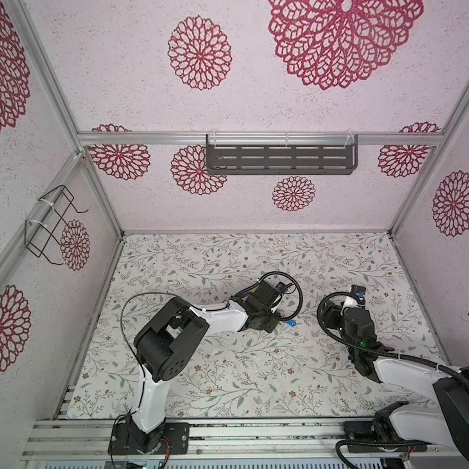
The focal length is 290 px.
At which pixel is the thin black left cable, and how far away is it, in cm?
(135, 299), 102.9 cm
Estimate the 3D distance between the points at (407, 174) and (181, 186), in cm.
84.6
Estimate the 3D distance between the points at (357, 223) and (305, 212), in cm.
24.7
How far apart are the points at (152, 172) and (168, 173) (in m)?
0.059
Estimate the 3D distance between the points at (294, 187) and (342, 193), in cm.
19.7
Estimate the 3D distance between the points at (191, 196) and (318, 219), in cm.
54.6
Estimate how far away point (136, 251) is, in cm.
118.1
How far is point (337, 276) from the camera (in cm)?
109.7
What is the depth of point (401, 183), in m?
1.111
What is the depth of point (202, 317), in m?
0.551
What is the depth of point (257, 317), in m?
0.740
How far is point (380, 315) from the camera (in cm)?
98.7
